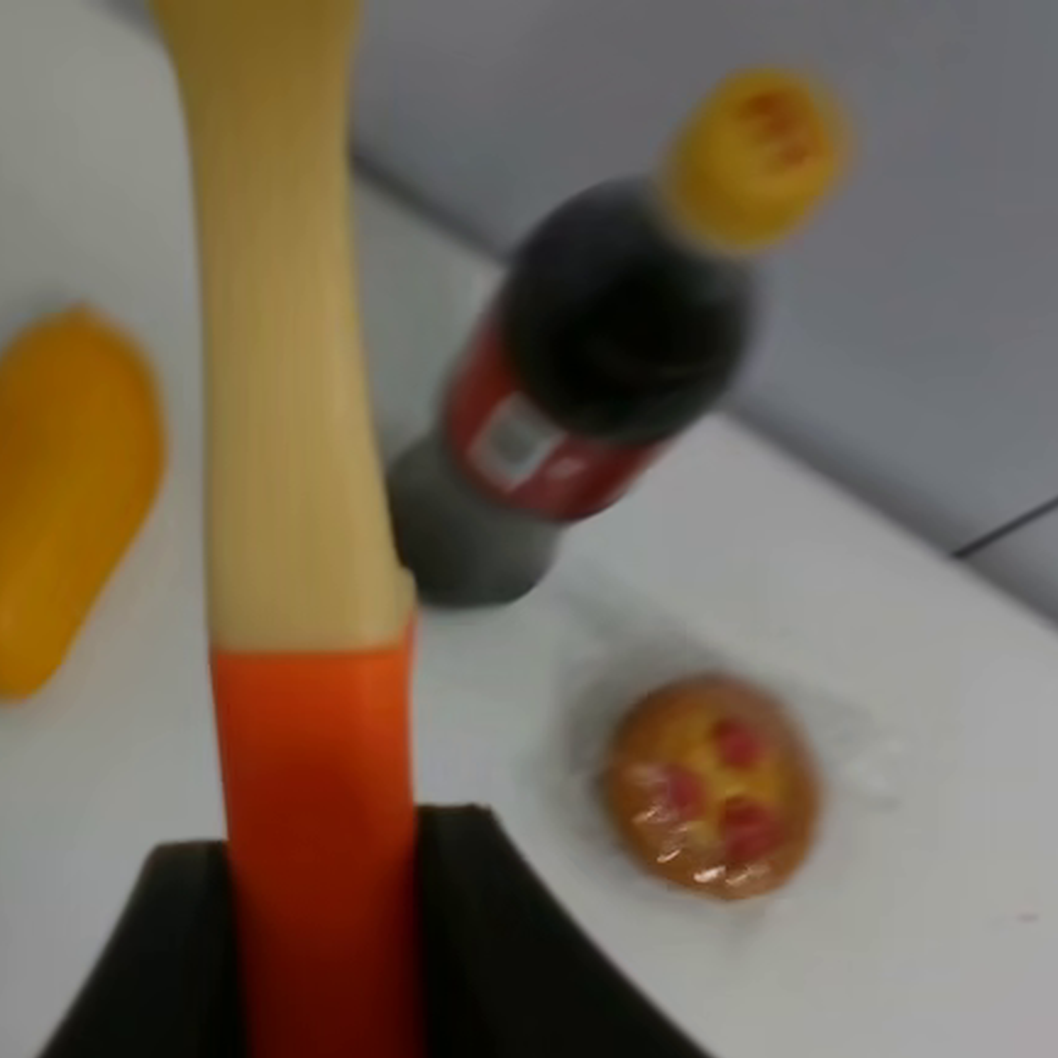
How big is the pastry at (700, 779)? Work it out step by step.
Actual span ≈ 6.1 cm
Endpoints: (609, 749), (815, 818)
Span in the image = √((815 - 609)² + (818 - 749)²) = 217 px
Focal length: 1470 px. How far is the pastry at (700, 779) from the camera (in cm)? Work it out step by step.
Distance = focal length × actual span / span in the image = 1470 × 6.1 / 217 = 41.3 cm
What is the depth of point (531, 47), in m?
0.40
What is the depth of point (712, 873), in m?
0.42
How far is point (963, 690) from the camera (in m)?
0.47
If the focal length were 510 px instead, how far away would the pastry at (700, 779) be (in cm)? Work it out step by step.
Distance = focal length × actual span / span in the image = 510 × 6.1 / 217 = 14.3 cm
